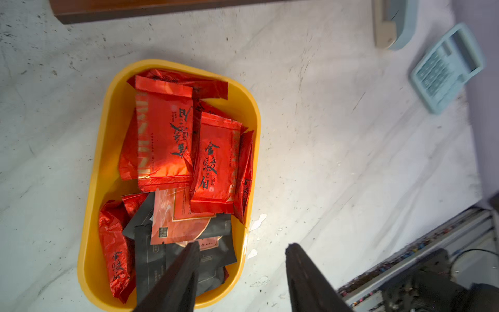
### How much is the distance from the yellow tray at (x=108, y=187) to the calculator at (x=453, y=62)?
roughly 67.1 centimeters

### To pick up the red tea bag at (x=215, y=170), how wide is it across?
roughly 5.0 centimeters

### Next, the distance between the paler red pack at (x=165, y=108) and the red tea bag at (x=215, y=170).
roughly 8.0 centimeters

